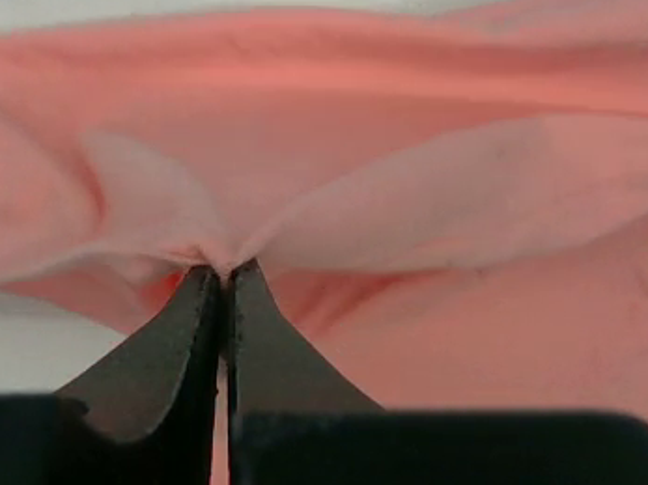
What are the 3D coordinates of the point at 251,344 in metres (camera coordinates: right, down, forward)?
(-0.010, 0.014, 0.099)

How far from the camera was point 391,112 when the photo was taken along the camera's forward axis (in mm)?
348

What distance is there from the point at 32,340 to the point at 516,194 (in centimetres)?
25.8

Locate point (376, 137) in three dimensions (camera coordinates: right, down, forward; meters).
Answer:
(0.024, -0.050, 0.345)

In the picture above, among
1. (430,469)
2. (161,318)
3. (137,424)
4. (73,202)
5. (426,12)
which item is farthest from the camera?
(426,12)

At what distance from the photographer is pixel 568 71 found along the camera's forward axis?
1.178ft

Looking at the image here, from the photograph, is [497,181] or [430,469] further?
[497,181]

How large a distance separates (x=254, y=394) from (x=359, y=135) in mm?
271

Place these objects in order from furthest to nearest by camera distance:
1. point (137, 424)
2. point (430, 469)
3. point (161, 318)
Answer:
point (161, 318), point (137, 424), point (430, 469)

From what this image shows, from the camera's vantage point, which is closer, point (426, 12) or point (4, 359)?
point (4, 359)

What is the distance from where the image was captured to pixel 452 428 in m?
0.035

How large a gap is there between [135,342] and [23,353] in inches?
12.50

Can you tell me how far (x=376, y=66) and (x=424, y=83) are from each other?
0.025 m

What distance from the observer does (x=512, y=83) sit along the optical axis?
0.358 meters

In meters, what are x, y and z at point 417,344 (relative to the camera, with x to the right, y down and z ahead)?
(0.045, 0.049, 0.367)

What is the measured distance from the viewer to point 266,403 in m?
0.080

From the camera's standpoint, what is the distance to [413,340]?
0.367 metres

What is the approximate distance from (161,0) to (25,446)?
0.395 metres

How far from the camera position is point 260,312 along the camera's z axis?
0.113 m

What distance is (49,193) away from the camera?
32.4 centimetres

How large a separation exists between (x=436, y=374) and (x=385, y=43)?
164 mm

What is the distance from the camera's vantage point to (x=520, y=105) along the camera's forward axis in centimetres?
35.7

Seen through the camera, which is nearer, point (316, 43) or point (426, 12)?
point (316, 43)
